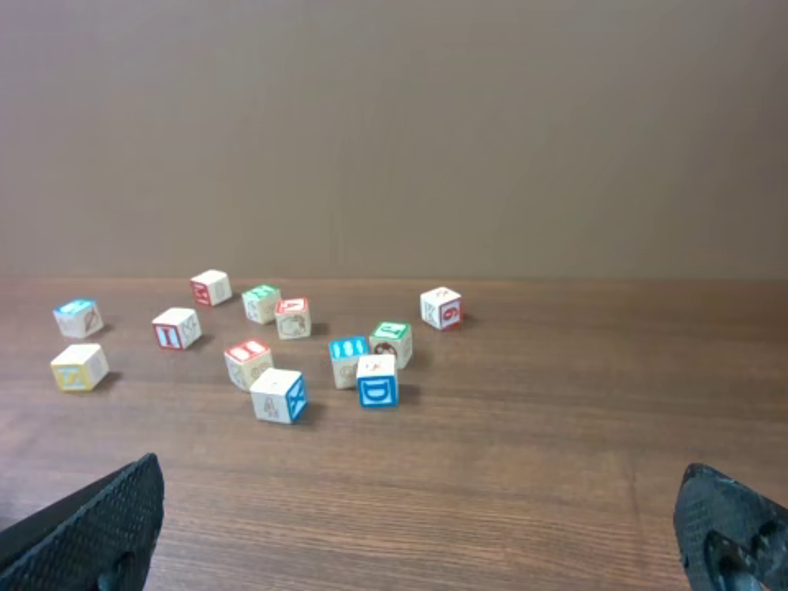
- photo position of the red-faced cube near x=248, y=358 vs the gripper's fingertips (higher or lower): Higher
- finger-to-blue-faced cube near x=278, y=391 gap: 32.1 cm
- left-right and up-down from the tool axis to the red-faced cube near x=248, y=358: Left by 14.3 cm and down by 15.9 cm
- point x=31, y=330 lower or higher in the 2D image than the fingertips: Higher
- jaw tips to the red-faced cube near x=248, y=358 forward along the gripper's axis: 30.3 cm
